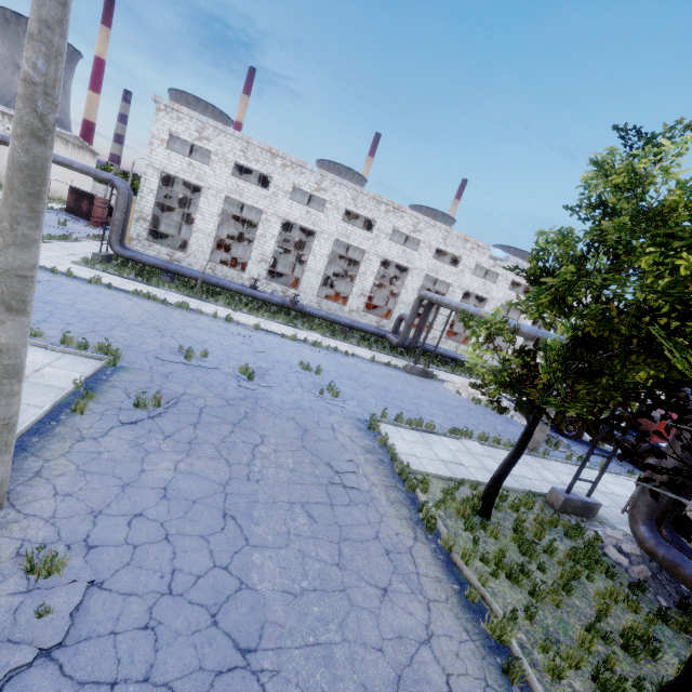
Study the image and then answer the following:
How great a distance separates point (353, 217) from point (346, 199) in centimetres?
1241

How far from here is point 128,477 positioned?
6.56 metres

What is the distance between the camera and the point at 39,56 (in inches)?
145

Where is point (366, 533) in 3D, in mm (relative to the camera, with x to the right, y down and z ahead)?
(425, 3984, 7348)

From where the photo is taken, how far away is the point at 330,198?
2795cm

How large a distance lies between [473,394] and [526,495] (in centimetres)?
1143

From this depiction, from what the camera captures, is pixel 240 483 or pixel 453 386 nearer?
pixel 240 483

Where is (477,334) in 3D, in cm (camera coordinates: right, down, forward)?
(362, -31, 955)

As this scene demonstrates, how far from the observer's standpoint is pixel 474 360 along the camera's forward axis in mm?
9305

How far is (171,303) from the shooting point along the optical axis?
18.5 metres

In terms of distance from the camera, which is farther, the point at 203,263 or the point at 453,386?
the point at 203,263

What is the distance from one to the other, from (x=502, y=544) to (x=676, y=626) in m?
4.01

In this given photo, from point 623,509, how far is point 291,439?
42.5ft

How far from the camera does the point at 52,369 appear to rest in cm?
906

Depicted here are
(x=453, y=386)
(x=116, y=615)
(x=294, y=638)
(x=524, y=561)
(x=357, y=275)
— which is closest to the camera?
(x=116, y=615)

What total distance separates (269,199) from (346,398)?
19509 millimetres

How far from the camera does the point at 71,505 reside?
5.62 m

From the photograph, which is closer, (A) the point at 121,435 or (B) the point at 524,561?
(A) the point at 121,435

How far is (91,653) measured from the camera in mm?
3971

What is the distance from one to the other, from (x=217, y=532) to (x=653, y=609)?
32.9 ft

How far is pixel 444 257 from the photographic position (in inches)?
1806

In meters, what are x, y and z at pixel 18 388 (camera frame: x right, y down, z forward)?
(-4.44, 0.58, 4.70)

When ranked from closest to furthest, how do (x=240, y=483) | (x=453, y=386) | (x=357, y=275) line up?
(x=240, y=483), (x=453, y=386), (x=357, y=275)
